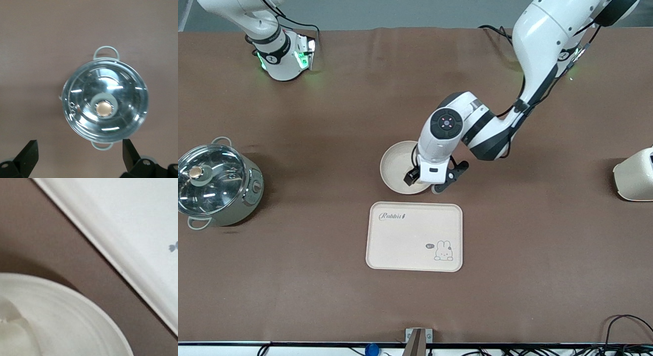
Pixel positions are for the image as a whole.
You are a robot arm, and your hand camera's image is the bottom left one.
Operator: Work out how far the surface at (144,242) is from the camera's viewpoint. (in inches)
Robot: 9.6 in
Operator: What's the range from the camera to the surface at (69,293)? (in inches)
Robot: 8.5 in
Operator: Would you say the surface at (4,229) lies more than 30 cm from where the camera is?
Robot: No
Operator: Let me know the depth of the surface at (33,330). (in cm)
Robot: 23.7 cm
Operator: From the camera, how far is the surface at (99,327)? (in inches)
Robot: 9.4 in
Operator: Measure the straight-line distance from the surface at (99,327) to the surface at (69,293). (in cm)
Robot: 3.8 cm
